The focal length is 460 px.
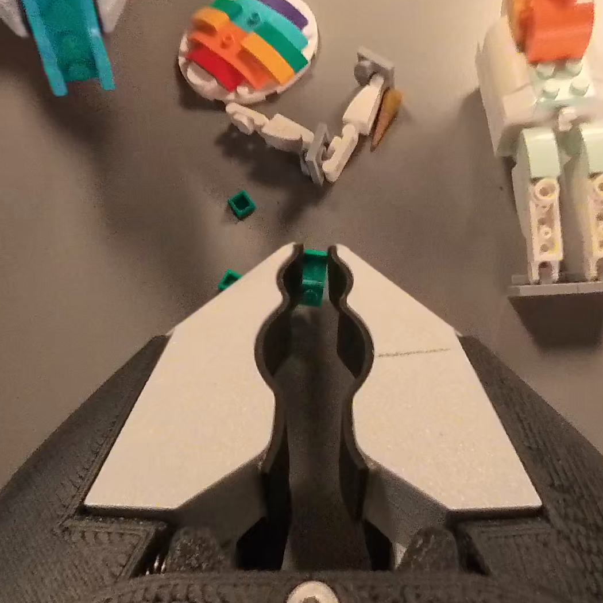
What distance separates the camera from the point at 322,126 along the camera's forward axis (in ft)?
0.550

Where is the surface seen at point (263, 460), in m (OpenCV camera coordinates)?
(-0.006, 0.024, 0.072)

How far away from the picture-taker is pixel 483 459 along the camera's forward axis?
7.1cm

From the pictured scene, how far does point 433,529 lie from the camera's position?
0.208ft

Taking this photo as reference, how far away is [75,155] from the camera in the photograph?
0.206 meters

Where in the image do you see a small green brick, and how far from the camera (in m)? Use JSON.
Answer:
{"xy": [313, 273], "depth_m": 0.149}

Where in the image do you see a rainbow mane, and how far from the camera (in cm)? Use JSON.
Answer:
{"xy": [553, 26], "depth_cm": 12.8}

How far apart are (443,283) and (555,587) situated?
0.110 meters

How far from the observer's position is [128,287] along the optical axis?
7.06 inches

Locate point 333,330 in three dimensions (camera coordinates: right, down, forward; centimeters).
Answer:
(1.2, 0.9, 15.9)

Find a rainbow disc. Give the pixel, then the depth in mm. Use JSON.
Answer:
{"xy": [249, 44], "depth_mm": 191}

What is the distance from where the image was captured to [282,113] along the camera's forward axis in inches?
7.60

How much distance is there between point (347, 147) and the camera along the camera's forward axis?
0.172 meters

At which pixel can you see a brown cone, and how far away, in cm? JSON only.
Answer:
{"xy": [386, 115], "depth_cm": 17.6}

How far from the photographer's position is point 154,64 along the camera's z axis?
0.216 meters
